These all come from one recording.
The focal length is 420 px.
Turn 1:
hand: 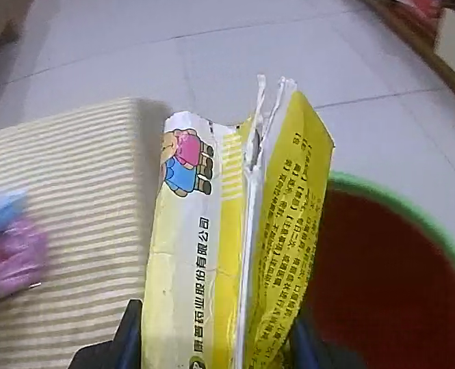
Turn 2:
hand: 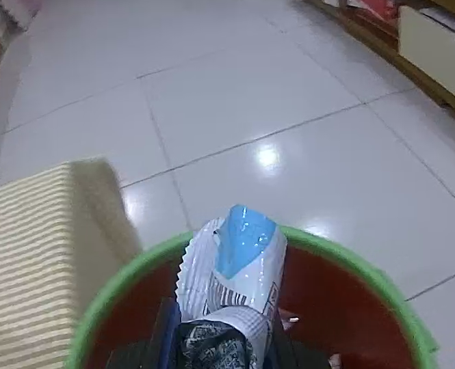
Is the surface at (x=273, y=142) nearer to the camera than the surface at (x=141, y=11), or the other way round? The surface at (x=273, y=142).
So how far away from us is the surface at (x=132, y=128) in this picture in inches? 51.2 inches.
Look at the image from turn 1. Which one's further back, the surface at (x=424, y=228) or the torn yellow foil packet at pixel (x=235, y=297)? The surface at (x=424, y=228).
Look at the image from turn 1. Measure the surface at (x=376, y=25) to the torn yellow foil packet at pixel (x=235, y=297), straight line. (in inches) 64.1 inches.
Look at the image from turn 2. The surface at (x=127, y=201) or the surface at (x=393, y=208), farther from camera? The surface at (x=127, y=201).
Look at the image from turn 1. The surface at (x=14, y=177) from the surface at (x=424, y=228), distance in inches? 15.5 inches.
